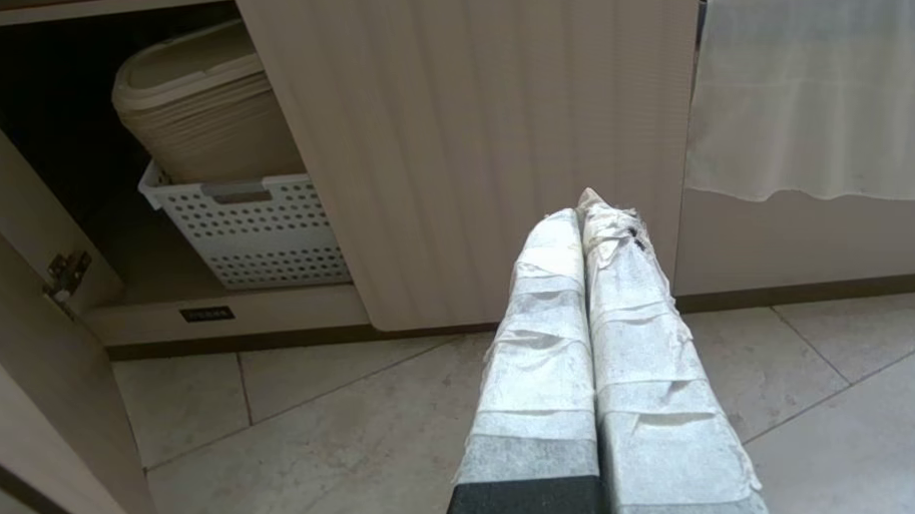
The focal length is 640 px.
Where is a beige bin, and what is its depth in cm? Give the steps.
Location: (193, 100)
Edges: (168, 40), (228, 180)
Size in the image = √((228 − 168)² + (180 − 40)²) = 152 px
Real size ≈ 18.0 cm
Distance from the camera = focal length × real size / size in the image = 640 × 18.0 / 152 = 75.8 cm
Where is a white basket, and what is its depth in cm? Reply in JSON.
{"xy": [252, 223], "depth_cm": 83.7}
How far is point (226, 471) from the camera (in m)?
0.812
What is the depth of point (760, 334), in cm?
86.2
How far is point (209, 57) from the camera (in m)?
0.744
